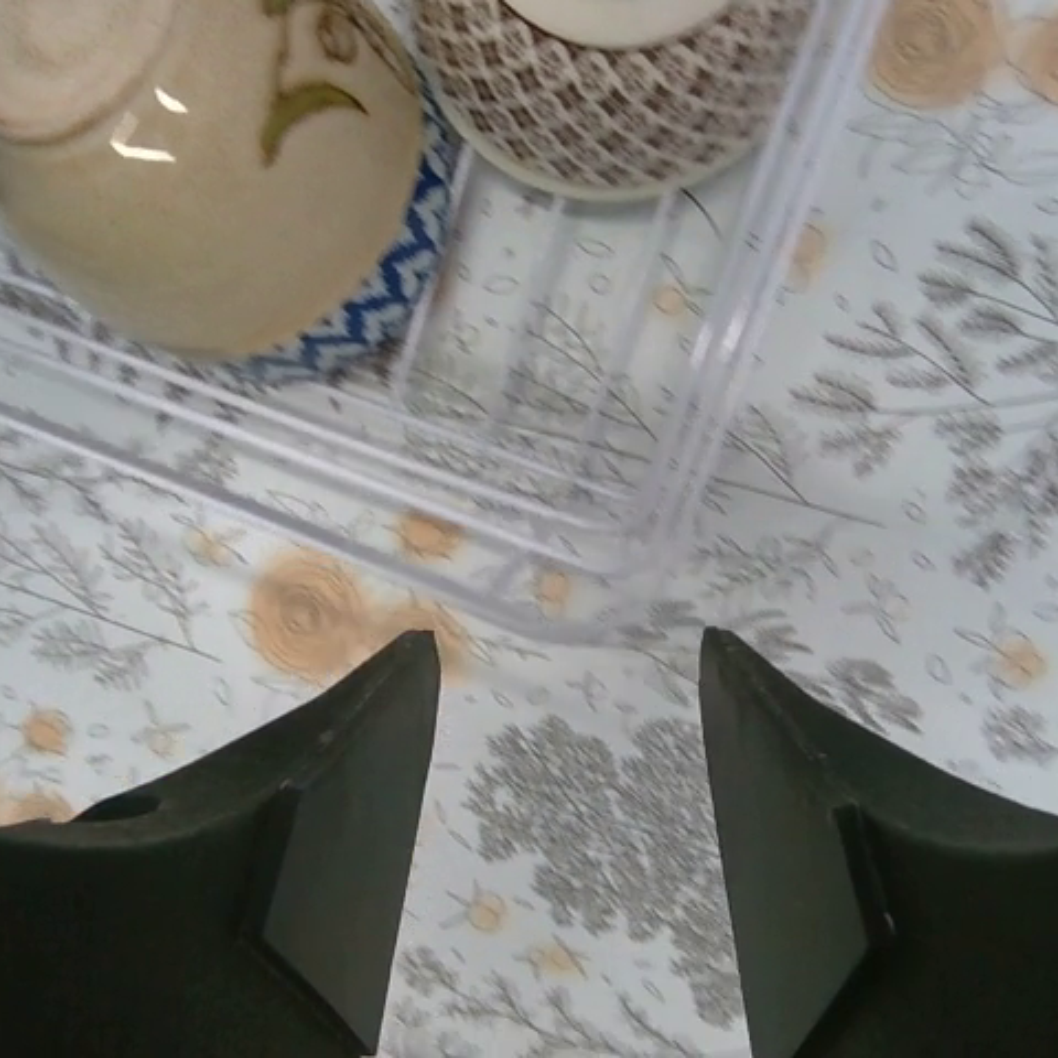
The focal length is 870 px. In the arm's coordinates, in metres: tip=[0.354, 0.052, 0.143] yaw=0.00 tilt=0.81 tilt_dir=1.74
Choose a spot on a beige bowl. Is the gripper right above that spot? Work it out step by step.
Beige bowl: pixel (609, 100)
Where the gripper would land: (644, 566)
Error right in the image ≈ -0.002 m
Error up in the image ≈ 0.117 m
Image right, in the arm's axes = (cos(yaw), sin(yaw)) = (cos(0.00), sin(0.00)) = (1.000, 0.000)
Image up, in the arm's axes = (-sin(yaw), cos(yaw)) = (0.000, 1.000)
Move = error right × image right + error up × image up = -0.002 × (1.000, 0.000) + 0.117 × (0.000, 1.000) = (-0.002, 0.117) m
Goal = tip + move = (0.354, 0.052) + (-0.002, 0.117) = (0.352, 0.169) m
Length of the move = √((-0.002)² + 0.117²) = 0.117 m
Lined up (within 0.02 m)? 0.117 ≥ 0.02, so no
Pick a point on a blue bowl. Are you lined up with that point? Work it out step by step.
Blue bowl: pixel (369, 320)
Where the gripper would land: (644, 566)
Error right in the image ≈ -0.078 m
Error up in the image ≈ 0.074 m
Image right, in the arm's axes = (cos(yaw), sin(yaw)) = (cos(0.00), sin(0.00)) = (1.000, 0.000)
Image up, in the arm's axes = (-sin(yaw), cos(yaw)) = (0.000, 1.000)
Move = error right × image right + error up × image up = -0.078 × (1.000, 0.000) + 0.074 × (0.000, 1.000) = (-0.078, 0.074) m
Goal = tip + move = (0.354, 0.052) + (-0.078, 0.074) = (0.276, 0.126) m
Length of the move = √((-0.078)² + 0.074²) = 0.108 m
Lined up (within 0.02 m)? 0.108 ≥ 0.02, so no
